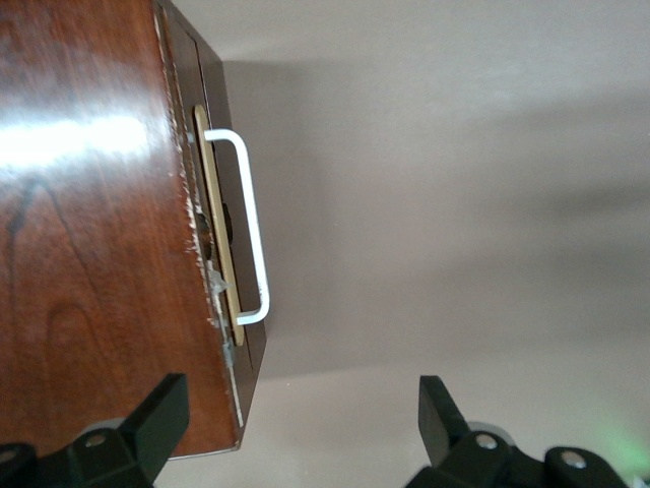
The z-distance from the camera to the spot at (231, 334) is 33 cm.
Along the camera's viewing axis, the spot at (170, 71) is 26 cm out.
Between the spot at (231, 334) and the spot at (170, 71), the distance is 20 cm.
Along the camera's viewing axis, the spot at (322, 177) is 48 cm out.
Looking through the camera, the spot at (448, 331) is about 53 cm away.
The actual distance between the spot at (302, 34) and the spot at (448, 331) is close to 41 cm.
The z-distance from the camera to the spot at (374, 148) is 48 cm.
From the lens, the spot at (302, 34) is about 45 cm away.
